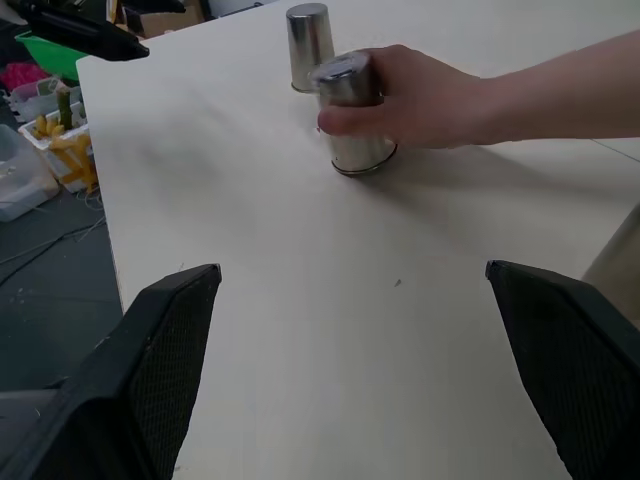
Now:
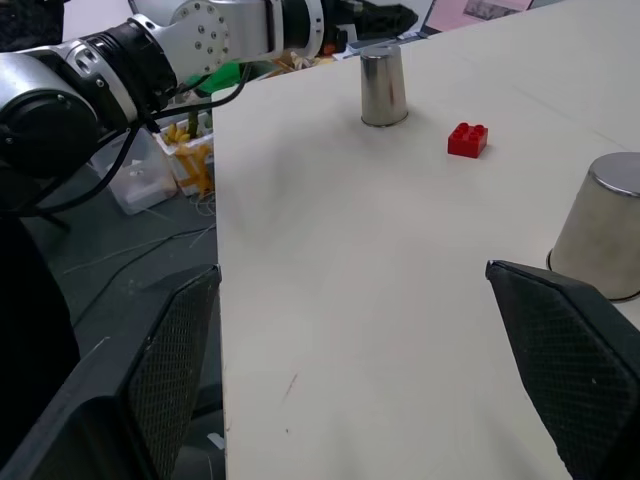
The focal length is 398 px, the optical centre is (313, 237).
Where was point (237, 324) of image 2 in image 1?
[127, 246]
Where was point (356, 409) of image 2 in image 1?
[239, 283]
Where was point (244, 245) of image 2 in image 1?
[126, 185]
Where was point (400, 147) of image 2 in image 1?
[265, 88]
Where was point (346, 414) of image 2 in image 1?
[231, 288]
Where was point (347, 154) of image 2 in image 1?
[218, 99]
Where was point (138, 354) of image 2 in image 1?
on the gripper
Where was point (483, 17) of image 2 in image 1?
out of view
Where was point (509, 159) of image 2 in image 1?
hidden
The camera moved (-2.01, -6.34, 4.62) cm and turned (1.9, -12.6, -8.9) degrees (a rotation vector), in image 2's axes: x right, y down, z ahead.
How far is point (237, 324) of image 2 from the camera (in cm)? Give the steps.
Match in image 1: (127, 246)
Lens distortion: small
Without the rotation = (127, 246) rotated by (-1.9, 12.6, 8.9) degrees = (225, 238)
Parallax in y = 238 - 324 = -86 px
Pixels from centre = 238 - 237 = 1 px
Depth = (focal length * move down - pixels from centre * move ahead) / parallax = (398 * (-6.34) - 1 * 4.62) / (-86) = (-2523.32 - 4.62) / (-86) = -2527.94 / (-86) = 29.4 cm
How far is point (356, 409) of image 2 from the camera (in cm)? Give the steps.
Match in image 1: (239, 283)
Lens distortion: small
Without the rotation = (239, 283) rotated by (-1.9, 12.6, 8.9) degrees = (320, 290)
Parallax in y = 290 - 409 = -119 px
Pixels from centre = 290 - 237 = 53 px
Depth = (focal length * move down - pixels from centre * move ahead) / parallax = (398 * (-6.34) - 53 * 4.62) / (-119) = (-2523.32 - 244.86) / (-119) = -2768.18 / (-119) = 23.3 cm
